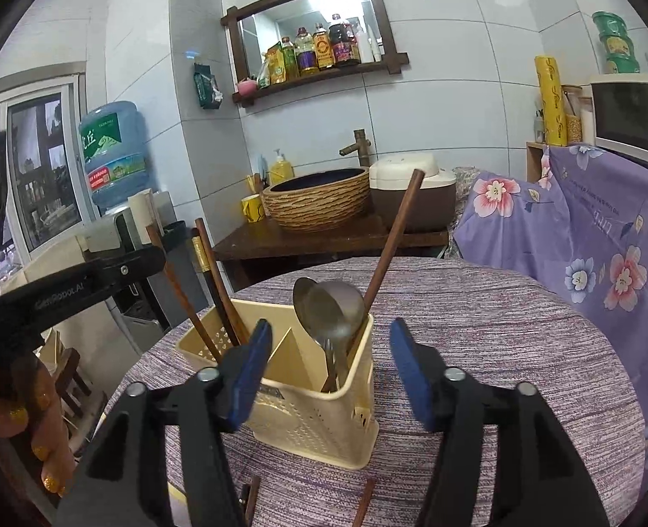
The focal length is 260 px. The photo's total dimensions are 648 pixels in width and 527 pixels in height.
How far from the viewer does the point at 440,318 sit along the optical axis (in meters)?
0.36

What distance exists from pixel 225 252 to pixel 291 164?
529 mm

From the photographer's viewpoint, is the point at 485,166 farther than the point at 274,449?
Yes

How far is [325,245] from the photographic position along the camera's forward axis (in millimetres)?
734

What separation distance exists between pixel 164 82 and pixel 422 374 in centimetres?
109.8

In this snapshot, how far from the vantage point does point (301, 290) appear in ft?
0.55

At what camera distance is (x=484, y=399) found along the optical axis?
60 mm

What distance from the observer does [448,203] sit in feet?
1.98

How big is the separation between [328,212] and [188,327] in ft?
1.61

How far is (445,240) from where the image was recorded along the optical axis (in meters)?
0.64

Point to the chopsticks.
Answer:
(215,289)

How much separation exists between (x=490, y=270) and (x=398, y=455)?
0.36m

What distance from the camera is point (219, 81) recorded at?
34.71 inches

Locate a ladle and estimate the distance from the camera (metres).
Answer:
(334, 310), 0.162 metres

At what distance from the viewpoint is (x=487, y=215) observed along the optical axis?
570mm

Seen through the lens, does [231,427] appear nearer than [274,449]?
Yes

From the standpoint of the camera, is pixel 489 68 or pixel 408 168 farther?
pixel 489 68

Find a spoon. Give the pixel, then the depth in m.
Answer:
(305,297), 0.169 m

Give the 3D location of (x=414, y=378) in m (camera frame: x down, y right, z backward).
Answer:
(0.039, 0.030, -0.078)

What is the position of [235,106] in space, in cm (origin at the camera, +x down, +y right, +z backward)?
(-73.4, -42.2, -102.3)

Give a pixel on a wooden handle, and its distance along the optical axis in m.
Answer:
(394, 237), 0.155 m
